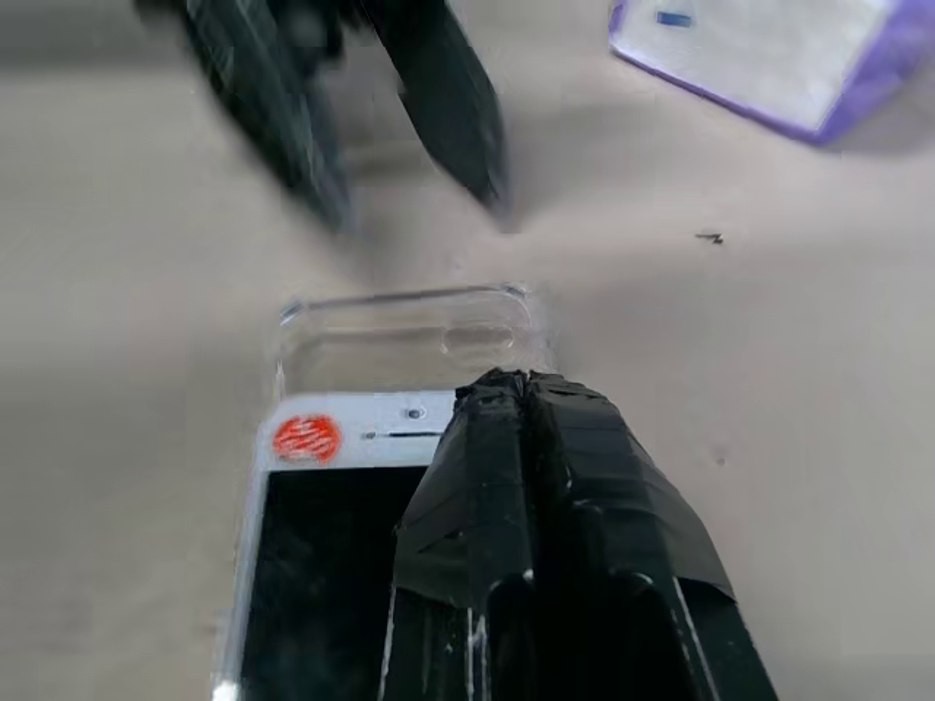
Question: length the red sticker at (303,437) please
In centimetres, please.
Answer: Roughly 1.3 cm.

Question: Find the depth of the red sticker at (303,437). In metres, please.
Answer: Roughly 0.111 m from the viewpoint.

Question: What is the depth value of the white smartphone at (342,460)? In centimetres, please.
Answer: Its depth is about 10.8 cm.

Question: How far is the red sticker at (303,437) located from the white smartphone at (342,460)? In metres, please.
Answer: About 0.009 m apart.

